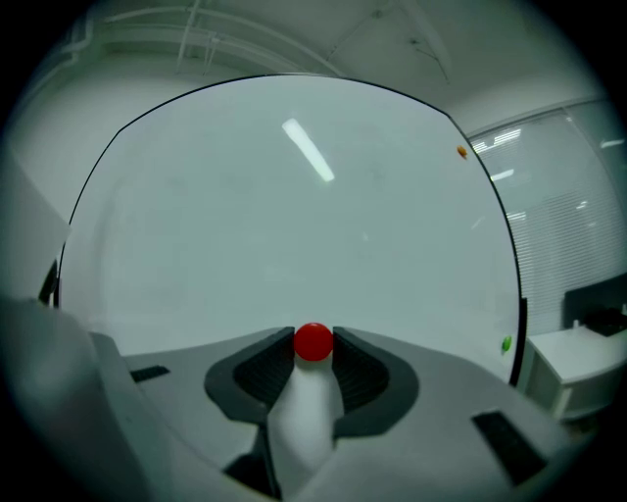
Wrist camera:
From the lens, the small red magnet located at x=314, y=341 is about 10cm away.
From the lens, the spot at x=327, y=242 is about 14cm away.
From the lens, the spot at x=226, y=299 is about 12cm away.
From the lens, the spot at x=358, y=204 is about 15cm away.
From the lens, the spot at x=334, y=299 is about 12cm away.
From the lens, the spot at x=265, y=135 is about 16cm away.
